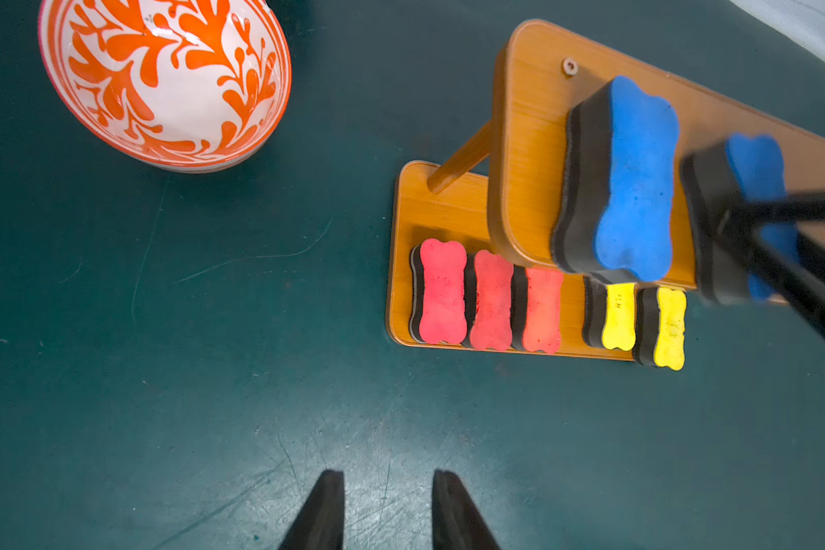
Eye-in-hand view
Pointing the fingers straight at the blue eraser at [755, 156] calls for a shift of 0.16 m right and 0.07 m up.
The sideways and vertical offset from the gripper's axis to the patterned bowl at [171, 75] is 0.13 m left and 0.11 m up.
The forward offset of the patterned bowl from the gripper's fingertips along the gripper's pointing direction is 0.18 m.
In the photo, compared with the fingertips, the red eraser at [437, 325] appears higher.
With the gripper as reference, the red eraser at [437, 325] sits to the right.
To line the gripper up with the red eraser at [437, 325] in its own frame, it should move 0.03 m right and 0.04 m down.
